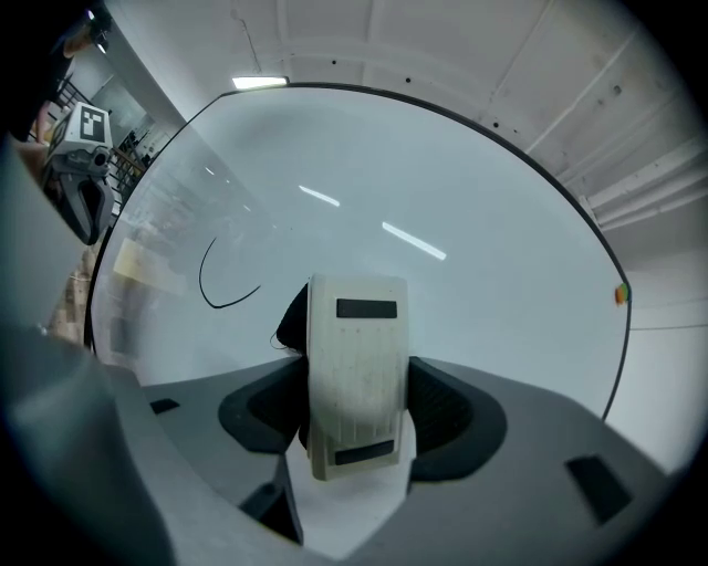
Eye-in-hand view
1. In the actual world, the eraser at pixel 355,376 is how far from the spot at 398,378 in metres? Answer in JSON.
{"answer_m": 0.024}
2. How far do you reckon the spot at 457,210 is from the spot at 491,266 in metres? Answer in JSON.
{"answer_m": 0.063}
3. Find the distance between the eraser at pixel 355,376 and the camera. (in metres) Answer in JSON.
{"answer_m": 0.075}
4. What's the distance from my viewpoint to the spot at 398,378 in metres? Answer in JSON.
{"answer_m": 0.080}
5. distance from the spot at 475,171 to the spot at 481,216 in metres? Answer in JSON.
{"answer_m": 0.060}
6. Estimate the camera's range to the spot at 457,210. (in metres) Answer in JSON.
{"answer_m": 0.140}
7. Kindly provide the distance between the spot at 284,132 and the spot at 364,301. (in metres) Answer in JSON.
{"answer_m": 0.245}
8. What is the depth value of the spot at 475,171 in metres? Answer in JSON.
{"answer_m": 0.147}
